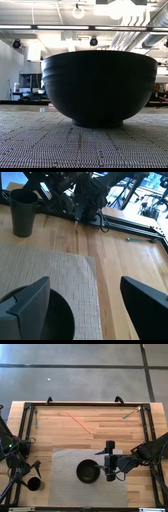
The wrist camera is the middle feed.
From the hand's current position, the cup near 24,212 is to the left.
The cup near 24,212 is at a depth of seventeen inches.
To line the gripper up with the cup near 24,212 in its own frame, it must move one inch up.
